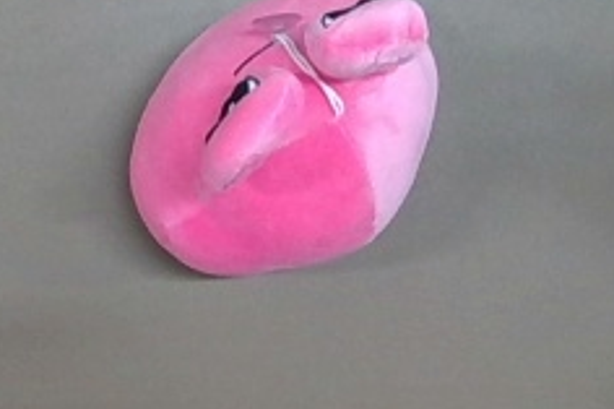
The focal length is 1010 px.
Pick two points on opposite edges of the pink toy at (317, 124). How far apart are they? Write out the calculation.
Real size ≈ 16.8 cm
Opposite edges: (134, 155), (432, 105)
Size in the image = √((432 - 134)² + (155 - 105)²) = 302 px
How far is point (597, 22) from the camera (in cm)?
65.2
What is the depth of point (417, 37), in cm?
47.1
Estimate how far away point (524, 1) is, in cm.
64.7
